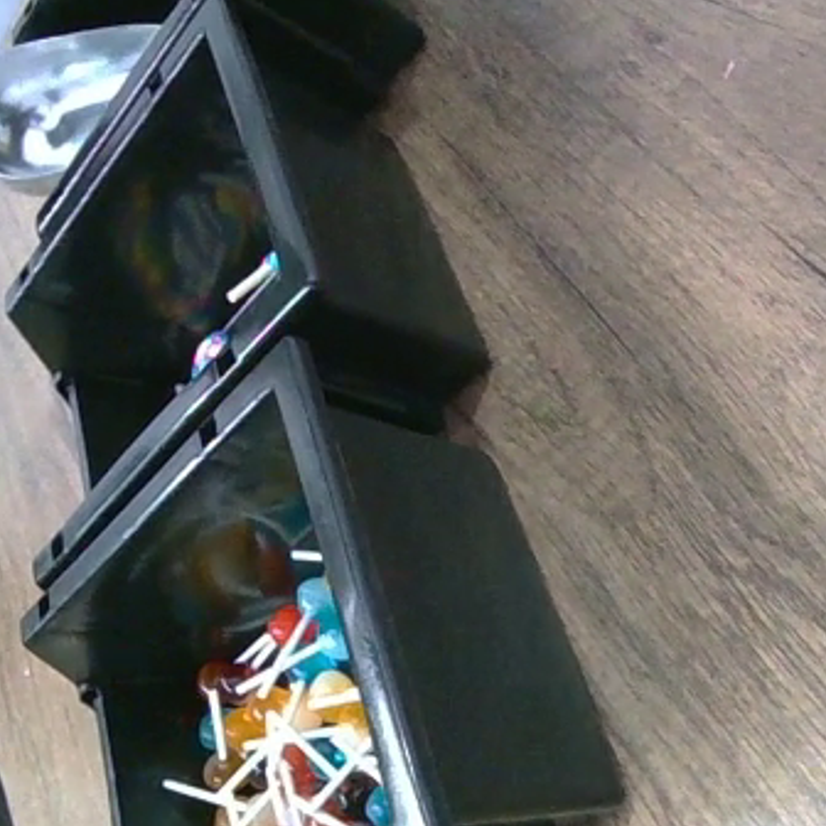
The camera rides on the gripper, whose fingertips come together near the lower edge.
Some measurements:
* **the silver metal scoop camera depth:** 38.9 centimeters
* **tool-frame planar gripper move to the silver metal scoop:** 16.3 centimeters to the left / 4.4 centimeters up
